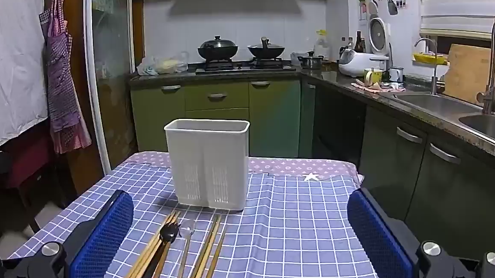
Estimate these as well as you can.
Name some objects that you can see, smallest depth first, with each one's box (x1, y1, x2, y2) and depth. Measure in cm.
- stainless steel sink: [394, 93, 479, 116]; 85.7 cm
- white kitchen appliance: [339, 15, 391, 77]; 156.5 cm
- black wok: [197, 35, 238, 62]; 198.0 cm
- black wok: [248, 37, 284, 59]; 202.9 cm

